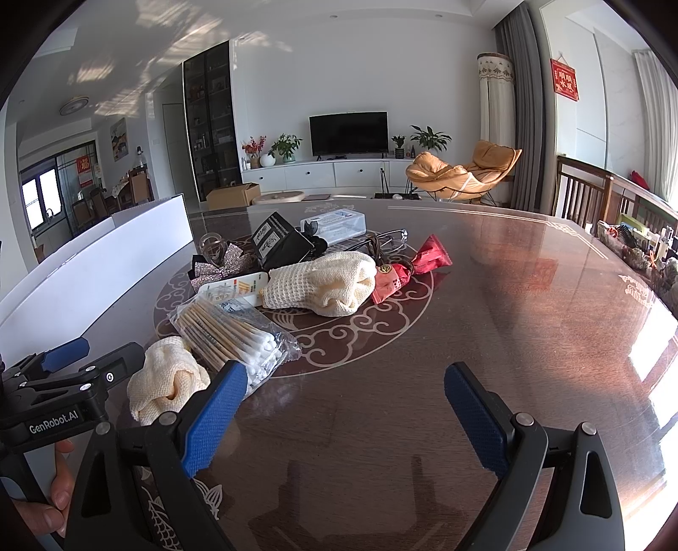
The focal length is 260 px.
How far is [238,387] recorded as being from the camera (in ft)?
0.33

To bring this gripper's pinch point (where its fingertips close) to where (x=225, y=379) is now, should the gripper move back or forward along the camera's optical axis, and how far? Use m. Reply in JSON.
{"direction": "back", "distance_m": 0.038}

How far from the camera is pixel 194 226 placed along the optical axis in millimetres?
552

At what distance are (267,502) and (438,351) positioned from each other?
16.3 cm

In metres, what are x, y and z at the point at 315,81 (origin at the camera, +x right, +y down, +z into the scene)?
(-0.339, -2.417, 2.261)

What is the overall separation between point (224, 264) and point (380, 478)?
28.5cm

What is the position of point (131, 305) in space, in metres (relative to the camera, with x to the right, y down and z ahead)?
(-0.302, 0.020, 0.277)

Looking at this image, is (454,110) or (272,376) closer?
(272,376)

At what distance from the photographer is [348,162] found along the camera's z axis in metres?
2.60

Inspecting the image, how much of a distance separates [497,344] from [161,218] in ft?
1.71

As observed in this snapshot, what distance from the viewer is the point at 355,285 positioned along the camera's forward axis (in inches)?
8.43

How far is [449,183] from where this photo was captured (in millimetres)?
1545

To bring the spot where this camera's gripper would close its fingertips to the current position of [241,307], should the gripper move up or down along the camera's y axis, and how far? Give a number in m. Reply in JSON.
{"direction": "up", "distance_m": 0.023}

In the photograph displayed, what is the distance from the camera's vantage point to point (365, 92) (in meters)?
2.27

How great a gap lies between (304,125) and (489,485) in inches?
129.14

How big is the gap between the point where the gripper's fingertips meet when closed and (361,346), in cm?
7.8

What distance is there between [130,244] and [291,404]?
372 mm

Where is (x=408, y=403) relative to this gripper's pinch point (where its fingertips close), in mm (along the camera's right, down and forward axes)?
(41, 38, 29)

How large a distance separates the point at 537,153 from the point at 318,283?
260.9cm

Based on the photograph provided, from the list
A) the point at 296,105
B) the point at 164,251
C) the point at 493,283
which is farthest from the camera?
the point at 296,105

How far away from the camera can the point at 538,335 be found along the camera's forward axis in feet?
0.63

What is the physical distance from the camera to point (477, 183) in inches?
59.60

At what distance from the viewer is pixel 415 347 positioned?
0.20m

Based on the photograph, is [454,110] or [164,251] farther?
[454,110]

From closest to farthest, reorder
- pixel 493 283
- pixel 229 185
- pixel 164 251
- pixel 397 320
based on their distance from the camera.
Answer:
1. pixel 397 320
2. pixel 493 283
3. pixel 164 251
4. pixel 229 185

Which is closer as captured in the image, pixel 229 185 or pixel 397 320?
pixel 397 320

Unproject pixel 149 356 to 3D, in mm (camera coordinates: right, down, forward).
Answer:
(-128, 42, 132)
